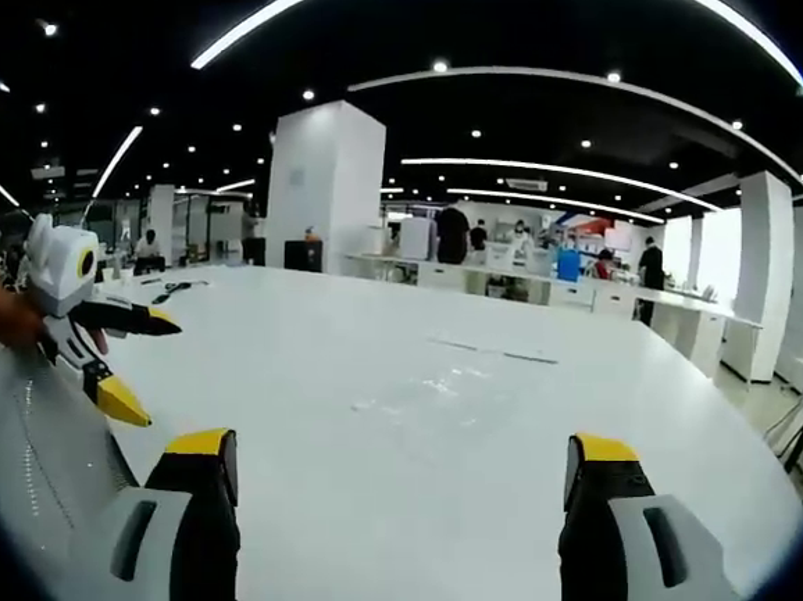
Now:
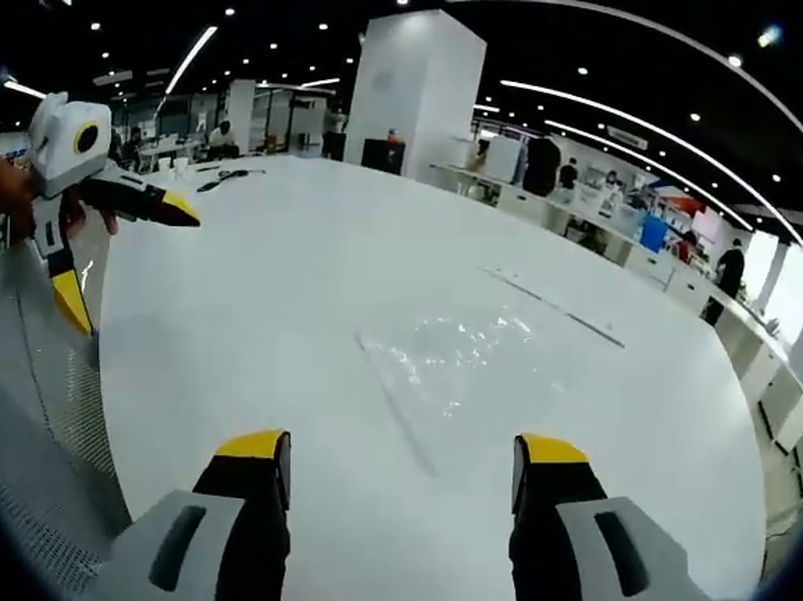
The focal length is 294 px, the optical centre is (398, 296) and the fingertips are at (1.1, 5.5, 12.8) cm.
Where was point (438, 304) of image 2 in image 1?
[402, 370]
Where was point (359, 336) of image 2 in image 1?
[352, 404]
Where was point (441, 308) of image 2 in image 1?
[406, 373]
